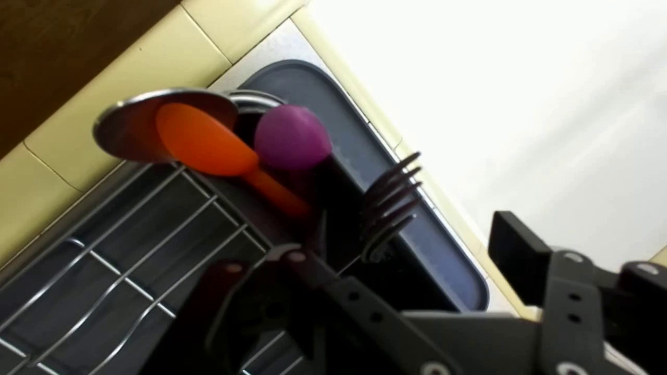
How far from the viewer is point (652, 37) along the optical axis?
1.892ft

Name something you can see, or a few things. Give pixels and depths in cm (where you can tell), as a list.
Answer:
- orange spoon (203,138): 14.5 cm
- purple spoon (292,136): 15.5 cm
- fork (391,203)
- metal spoon (123,128): 12.2 cm

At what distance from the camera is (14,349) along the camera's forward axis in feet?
0.909

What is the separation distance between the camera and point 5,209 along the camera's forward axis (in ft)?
0.950

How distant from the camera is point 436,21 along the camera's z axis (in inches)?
19.83

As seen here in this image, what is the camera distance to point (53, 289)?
27.5 centimetres

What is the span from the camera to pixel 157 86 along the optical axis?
0.289 metres

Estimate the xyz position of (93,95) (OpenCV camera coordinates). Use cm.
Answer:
(-18.0, -6.9, 28.3)

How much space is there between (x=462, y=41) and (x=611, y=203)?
0.365 metres

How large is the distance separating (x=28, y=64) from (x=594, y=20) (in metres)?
1.258

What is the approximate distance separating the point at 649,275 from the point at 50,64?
1279 millimetres

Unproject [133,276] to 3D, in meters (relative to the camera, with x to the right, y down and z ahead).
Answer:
(-0.152, 0.066, 0.286)

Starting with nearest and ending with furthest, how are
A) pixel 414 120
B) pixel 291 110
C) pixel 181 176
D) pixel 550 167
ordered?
pixel 291 110 < pixel 181 176 < pixel 414 120 < pixel 550 167

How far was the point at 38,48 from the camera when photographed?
39.09 inches

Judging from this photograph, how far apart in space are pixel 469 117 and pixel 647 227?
34.6cm

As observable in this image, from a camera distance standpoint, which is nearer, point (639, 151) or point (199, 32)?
point (199, 32)

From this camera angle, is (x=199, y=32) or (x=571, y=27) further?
(x=571, y=27)

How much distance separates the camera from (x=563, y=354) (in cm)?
7.2
